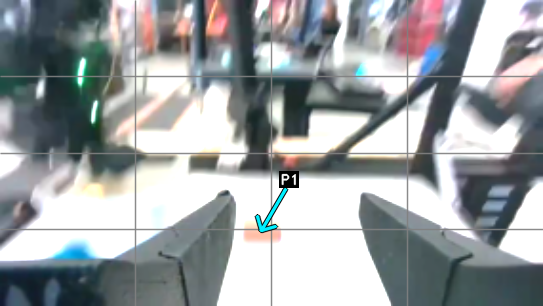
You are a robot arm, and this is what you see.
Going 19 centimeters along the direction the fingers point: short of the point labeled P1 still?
Yes.
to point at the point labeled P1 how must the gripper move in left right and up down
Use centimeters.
Left by 2.9 centimeters; down by 18.7 centimeters.
